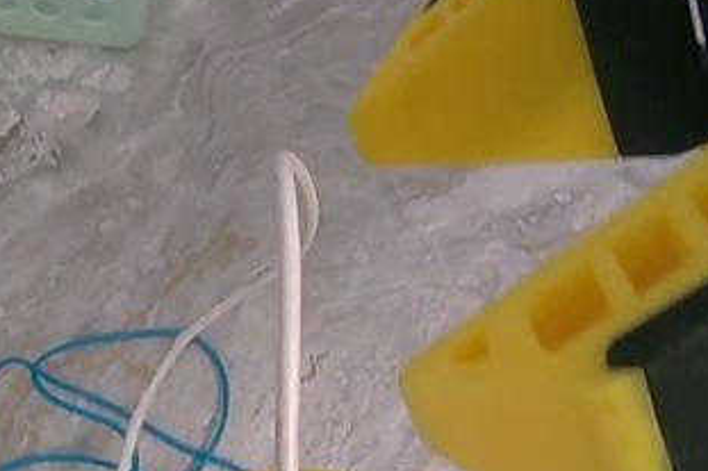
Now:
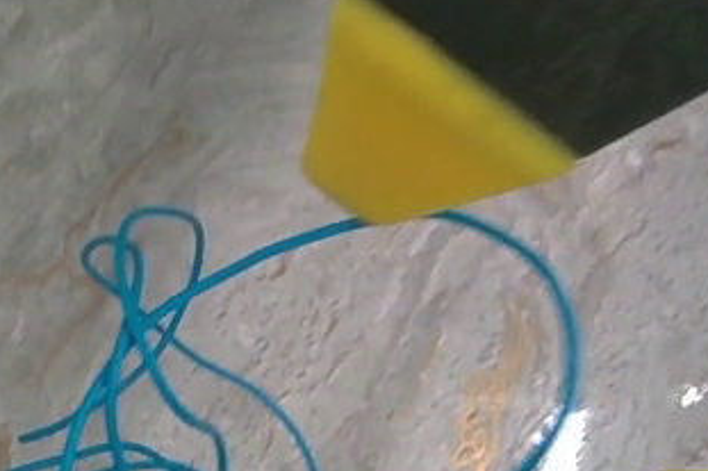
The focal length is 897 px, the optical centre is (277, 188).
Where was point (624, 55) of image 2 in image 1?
moved
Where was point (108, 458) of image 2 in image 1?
out of view
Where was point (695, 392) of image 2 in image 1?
out of view
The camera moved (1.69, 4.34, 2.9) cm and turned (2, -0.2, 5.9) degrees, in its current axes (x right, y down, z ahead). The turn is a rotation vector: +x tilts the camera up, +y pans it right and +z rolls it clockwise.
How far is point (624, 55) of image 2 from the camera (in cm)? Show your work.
Same point in image 1: it moved, so can't triangulate
Depth by eye ≈ 9.7 cm
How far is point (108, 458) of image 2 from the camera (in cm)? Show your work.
Same point in image 1: out of view, so can't triangulate
Depth by eye ≈ 21.8 cm
